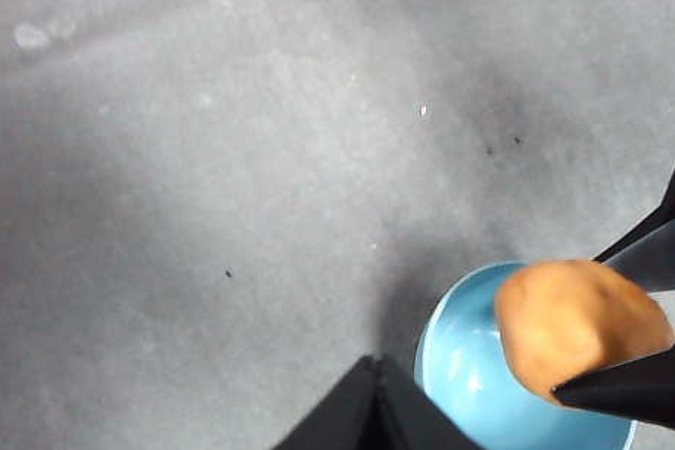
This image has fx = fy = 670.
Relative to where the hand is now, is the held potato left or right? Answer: Right, as far as I can tell.
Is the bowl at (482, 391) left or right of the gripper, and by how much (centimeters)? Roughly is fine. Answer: 6 cm to the right, more or less.
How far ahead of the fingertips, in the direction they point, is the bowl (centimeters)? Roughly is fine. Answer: About 22 cm.
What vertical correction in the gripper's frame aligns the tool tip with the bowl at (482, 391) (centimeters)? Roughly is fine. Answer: The gripper should go 14 cm down.
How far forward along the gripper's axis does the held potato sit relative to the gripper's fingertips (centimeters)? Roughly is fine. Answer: 13 cm ahead.
